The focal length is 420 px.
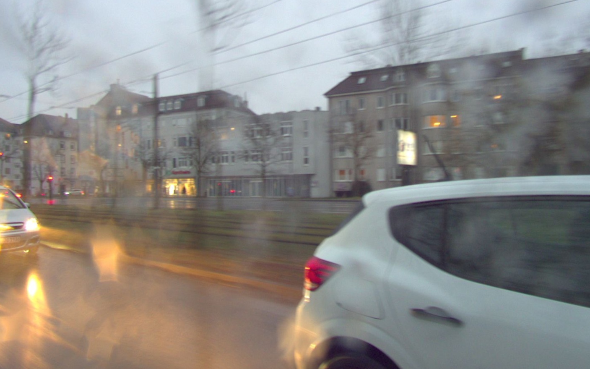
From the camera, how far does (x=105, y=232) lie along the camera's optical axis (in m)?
13.3

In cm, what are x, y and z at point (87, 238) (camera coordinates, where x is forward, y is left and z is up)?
(1082, 544, -137)

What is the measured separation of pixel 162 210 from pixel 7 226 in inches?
631

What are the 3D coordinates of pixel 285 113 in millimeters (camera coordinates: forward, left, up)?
(54530, 1328, 8943)

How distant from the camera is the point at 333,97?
176 feet

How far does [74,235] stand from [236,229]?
4698mm

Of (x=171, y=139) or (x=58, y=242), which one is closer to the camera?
(x=58, y=242)

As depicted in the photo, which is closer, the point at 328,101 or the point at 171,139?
the point at 328,101

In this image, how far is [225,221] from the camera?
1691cm

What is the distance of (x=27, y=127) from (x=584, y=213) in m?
16.3

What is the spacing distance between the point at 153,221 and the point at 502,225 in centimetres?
1670

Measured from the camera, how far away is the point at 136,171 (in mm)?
72648

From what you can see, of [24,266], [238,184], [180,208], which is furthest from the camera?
[238,184]

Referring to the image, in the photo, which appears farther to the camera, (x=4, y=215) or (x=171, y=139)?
(x=171, y=139)

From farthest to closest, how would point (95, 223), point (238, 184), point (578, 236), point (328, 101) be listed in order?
point (238, 184)
point (328, 101)
point (95, 223)
point (578, 236)

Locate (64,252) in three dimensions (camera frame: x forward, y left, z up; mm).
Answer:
(9695, 5417, -1536)

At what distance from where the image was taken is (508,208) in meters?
1.90

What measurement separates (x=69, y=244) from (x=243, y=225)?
20.8 feet

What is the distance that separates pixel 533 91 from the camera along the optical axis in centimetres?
2486

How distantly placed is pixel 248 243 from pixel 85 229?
23.1 feet

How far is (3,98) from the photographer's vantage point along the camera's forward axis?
63.1 feet

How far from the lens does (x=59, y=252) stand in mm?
9811

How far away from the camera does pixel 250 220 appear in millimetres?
17534
